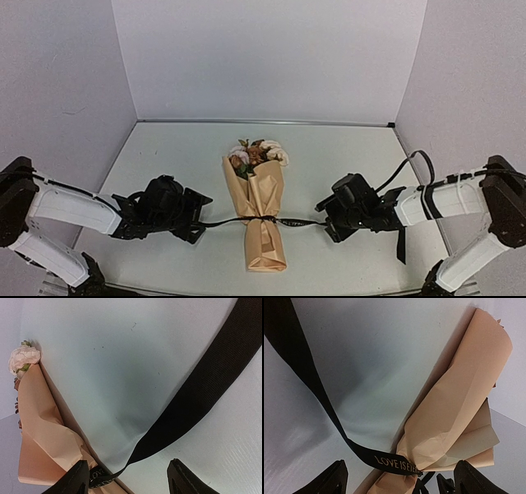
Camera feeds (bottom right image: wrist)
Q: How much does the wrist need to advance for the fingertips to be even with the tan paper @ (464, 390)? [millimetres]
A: 95
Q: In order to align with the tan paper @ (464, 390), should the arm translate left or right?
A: right
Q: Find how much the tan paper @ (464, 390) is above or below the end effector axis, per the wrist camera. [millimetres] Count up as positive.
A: 14
